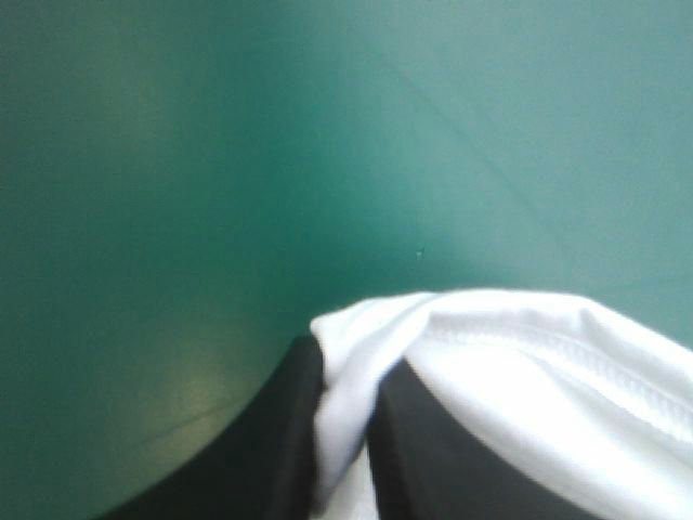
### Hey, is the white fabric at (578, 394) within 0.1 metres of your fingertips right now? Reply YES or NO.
YES.

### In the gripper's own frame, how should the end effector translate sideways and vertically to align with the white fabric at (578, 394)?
0.064 metres right / 0.022 metres down.

